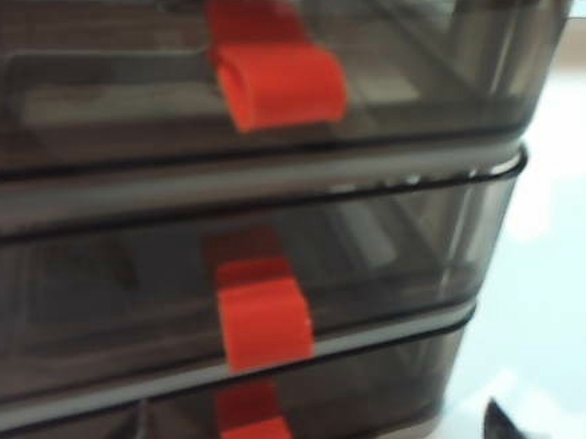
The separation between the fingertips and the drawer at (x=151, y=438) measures 1 inch.
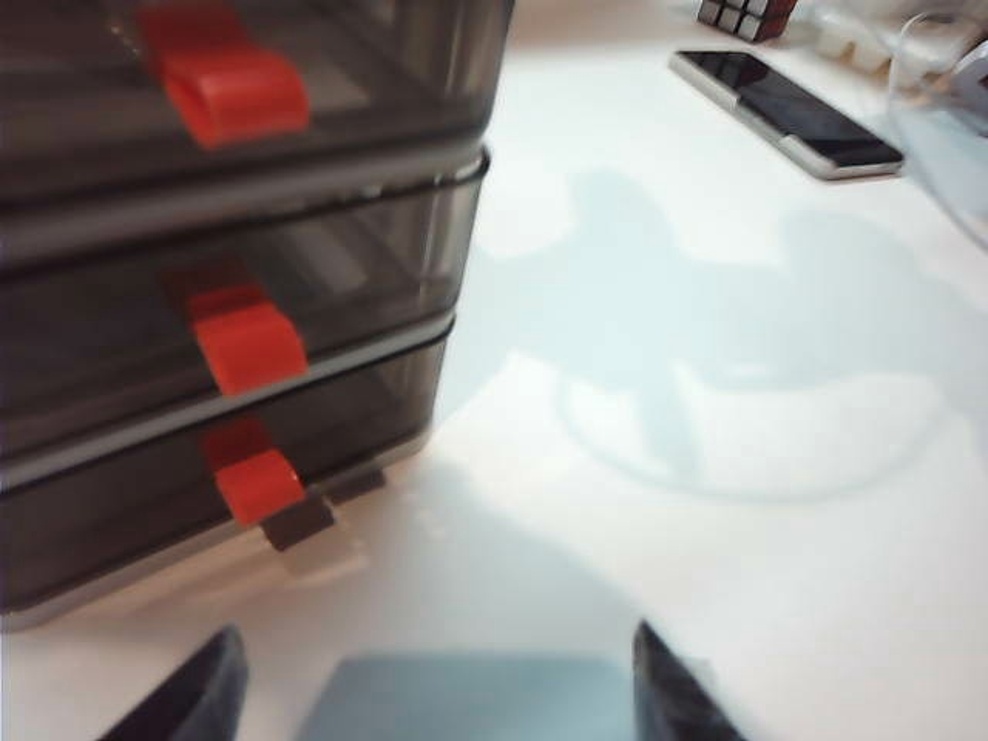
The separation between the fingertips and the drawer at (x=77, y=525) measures 4 inches.
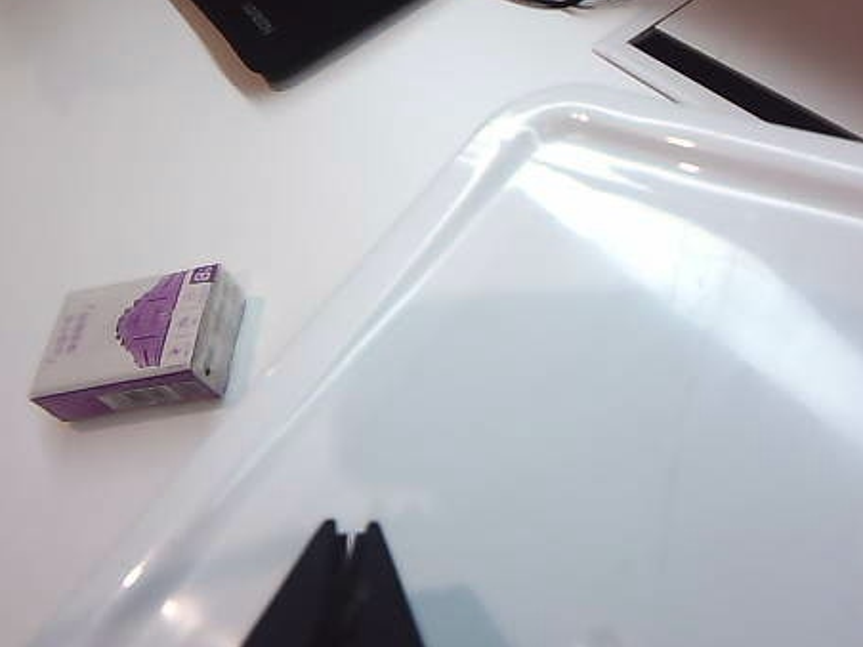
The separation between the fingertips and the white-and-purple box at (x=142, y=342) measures 11 inches.
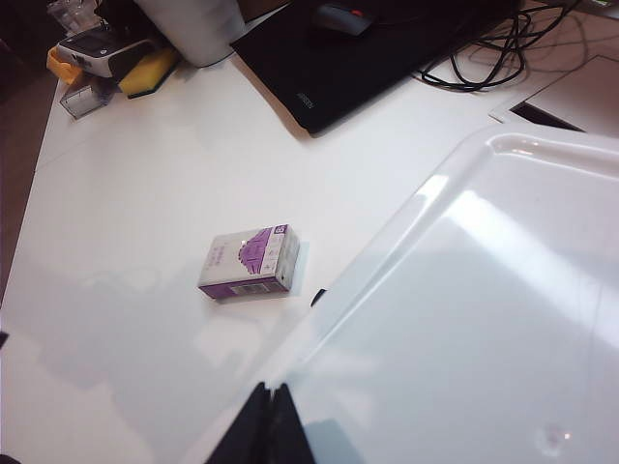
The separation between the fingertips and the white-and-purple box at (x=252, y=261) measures 10 inches.
